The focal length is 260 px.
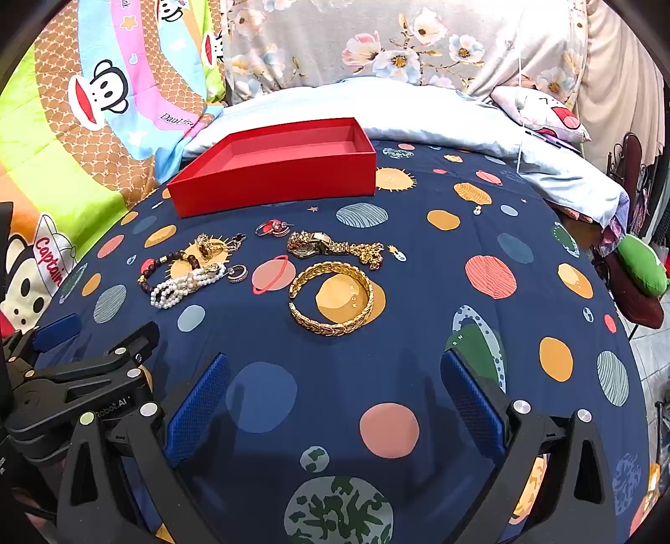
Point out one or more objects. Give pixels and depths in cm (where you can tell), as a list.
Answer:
- white pillow (418, 121): 45.5 cm
- white pearl bracelet (184, 287)
- empty red box (277, 175): 24.6 cm
- green cushion (643, 269)
- gold bangle (333, 298)
- gold watch (320, 245): 20.4 cm

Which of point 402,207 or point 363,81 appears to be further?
point 363,81

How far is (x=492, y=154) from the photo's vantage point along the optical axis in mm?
407

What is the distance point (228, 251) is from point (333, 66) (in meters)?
1.17

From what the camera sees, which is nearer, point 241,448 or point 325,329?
point 241,448

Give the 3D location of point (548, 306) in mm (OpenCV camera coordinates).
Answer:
(168, 19, 155)

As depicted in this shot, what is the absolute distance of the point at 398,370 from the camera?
0.447 ft

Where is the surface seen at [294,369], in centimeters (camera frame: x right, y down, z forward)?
(-2.4, 5.0, 14.0)

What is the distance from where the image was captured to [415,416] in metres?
0.12

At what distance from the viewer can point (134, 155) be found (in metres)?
0.39

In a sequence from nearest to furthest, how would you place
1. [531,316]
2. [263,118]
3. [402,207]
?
[531,316]
[402,207]
[263,118]

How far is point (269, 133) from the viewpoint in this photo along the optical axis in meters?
0.41

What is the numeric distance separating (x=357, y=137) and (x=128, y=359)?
1.367 feet

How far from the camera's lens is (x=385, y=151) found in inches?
15.28

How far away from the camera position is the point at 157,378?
0.13 metres

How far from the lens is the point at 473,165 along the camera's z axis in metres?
0.36

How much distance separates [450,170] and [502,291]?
9.58 inches

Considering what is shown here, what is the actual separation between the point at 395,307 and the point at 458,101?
1.14 metres
